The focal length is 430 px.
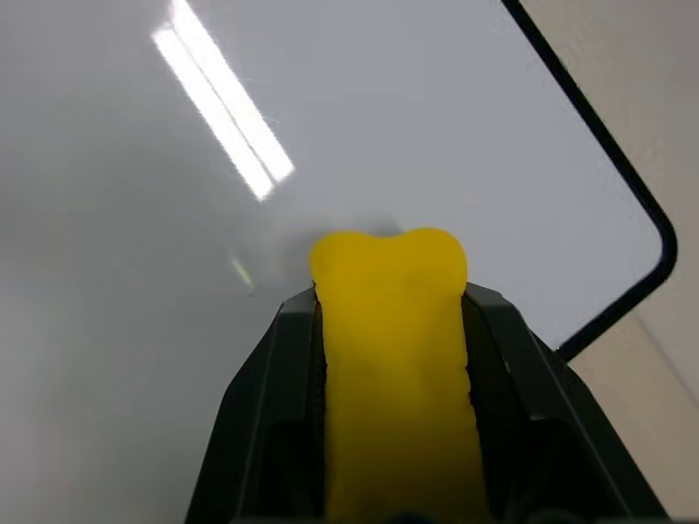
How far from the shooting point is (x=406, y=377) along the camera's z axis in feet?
0.251

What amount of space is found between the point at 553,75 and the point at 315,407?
11.0 centimetres

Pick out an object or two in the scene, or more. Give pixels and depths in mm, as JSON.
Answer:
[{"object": "yellow eraser", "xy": [393, 361], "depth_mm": 78}]

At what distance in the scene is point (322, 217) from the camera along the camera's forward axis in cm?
10.8

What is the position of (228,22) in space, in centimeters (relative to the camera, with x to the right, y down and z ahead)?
(-2.9, -6.0, 10.7)

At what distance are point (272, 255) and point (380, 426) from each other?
0.164 feet

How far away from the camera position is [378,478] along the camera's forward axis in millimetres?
69

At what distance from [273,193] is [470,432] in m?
0.069

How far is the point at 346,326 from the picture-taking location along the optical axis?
0.080m

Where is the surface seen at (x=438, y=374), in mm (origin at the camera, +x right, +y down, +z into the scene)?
(17, 20, 77)

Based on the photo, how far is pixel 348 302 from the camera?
0.083 m

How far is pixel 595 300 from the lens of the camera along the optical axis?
11.3 centimetres

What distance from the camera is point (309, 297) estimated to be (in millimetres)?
87

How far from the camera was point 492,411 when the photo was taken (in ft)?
0.224

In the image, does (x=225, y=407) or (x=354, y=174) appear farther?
(x=354, y=174)

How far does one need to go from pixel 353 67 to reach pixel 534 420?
92 millimetres

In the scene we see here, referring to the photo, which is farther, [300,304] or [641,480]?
[300,304]

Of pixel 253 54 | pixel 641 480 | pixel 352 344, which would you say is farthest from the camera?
pixel 253 54
